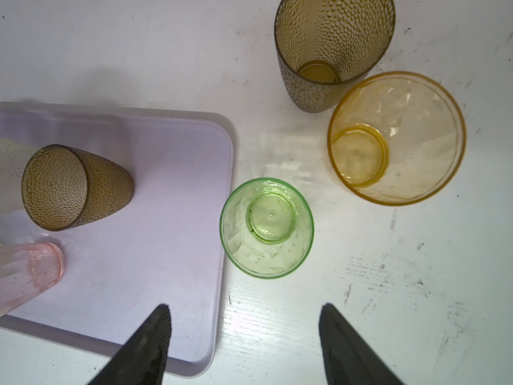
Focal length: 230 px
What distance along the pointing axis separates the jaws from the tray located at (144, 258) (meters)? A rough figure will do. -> 0.15
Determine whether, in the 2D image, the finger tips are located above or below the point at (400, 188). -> below
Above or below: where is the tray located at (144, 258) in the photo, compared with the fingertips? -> above
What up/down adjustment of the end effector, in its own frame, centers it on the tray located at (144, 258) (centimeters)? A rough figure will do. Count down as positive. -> 11
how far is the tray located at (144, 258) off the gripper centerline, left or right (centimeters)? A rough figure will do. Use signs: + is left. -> 12
